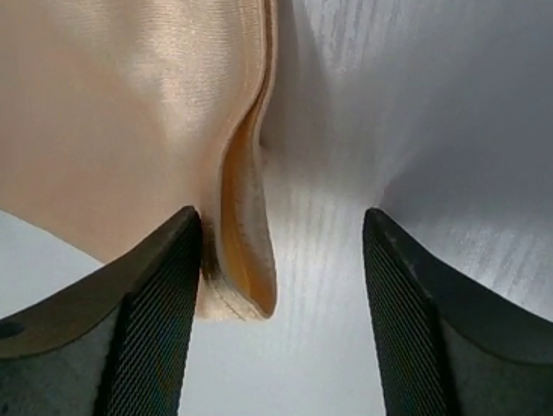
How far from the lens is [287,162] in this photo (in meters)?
0.156

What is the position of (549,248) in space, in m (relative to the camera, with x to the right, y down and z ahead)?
(0.059, 0.009, 0.127)

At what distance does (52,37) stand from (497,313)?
0.482ft

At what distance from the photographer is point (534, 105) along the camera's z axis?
0.110 m

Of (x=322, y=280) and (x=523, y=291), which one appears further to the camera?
(x=322, y=280)

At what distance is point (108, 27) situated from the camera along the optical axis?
0.153 metres

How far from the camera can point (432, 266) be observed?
0.102 m

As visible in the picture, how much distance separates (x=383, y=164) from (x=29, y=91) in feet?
0.419

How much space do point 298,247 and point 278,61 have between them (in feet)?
0.192

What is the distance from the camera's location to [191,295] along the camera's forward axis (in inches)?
5.22

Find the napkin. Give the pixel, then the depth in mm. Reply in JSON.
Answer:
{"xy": [32, 12], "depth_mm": 170}

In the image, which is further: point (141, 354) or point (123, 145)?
point (123, 145)

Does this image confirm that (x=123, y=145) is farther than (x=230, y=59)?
Yes

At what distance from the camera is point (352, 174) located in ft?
0.478

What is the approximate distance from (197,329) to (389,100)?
142 millimetres

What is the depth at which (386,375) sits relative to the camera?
11.8 cm

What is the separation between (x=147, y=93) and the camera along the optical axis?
0.159m

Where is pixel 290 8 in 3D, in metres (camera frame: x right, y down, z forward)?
(0.003, -0.044, 0.127)
